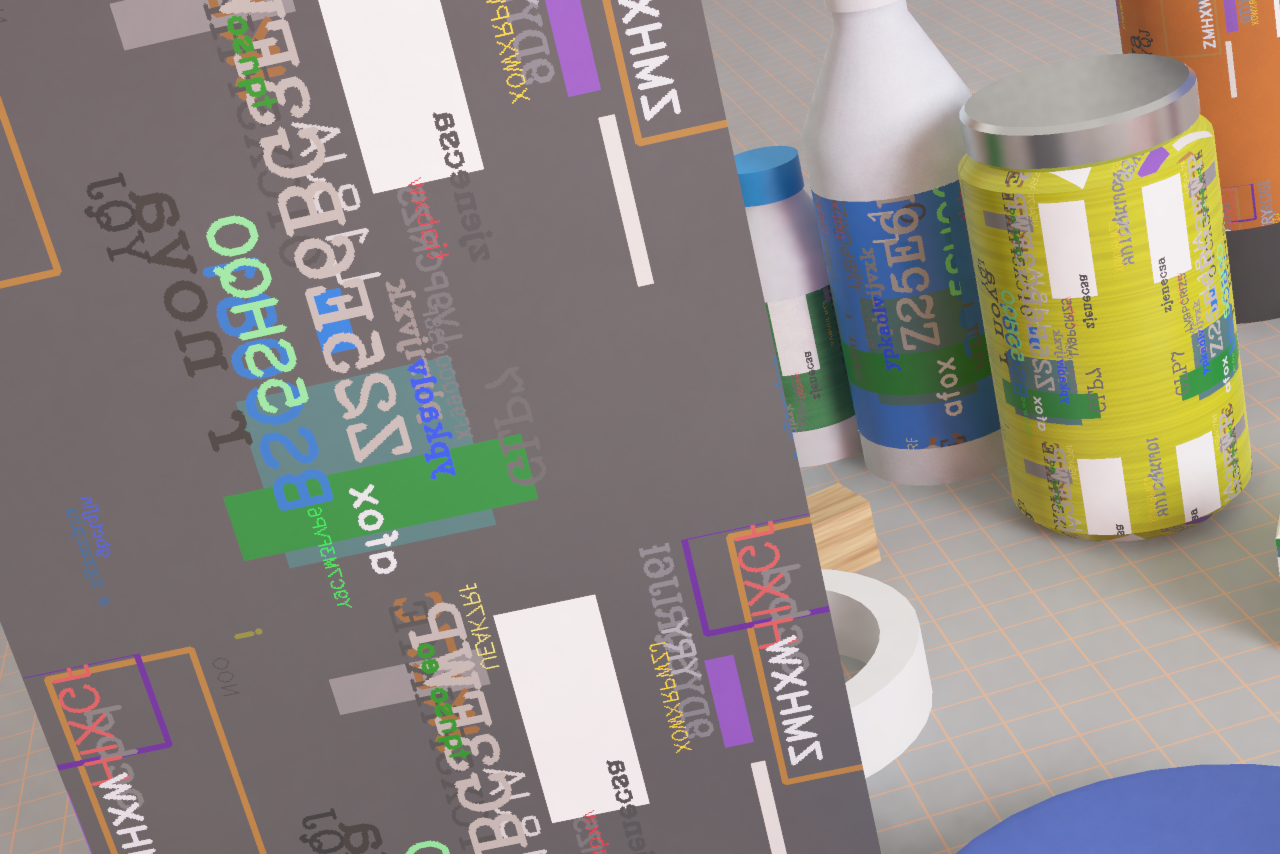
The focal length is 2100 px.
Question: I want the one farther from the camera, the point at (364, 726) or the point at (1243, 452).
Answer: the point at (1243, 452)

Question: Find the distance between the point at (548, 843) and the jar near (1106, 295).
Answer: 26.3 centimetres

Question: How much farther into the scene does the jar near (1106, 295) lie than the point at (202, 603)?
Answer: 16.8 centimetres

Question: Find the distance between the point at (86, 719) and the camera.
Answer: 50.4 centimetres

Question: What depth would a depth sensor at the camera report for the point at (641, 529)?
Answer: 48.8 centimetres

